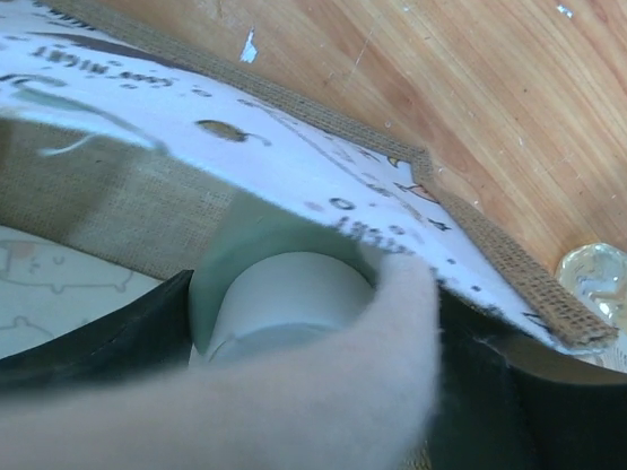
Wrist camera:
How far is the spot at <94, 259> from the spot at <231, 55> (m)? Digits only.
0.135
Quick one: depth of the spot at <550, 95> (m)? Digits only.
0.229
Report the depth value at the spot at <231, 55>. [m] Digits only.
0.218
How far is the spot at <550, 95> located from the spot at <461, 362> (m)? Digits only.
0.193
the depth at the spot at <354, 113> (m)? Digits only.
0.230
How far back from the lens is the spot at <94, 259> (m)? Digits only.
0.248
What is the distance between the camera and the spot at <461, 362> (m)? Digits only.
0.094
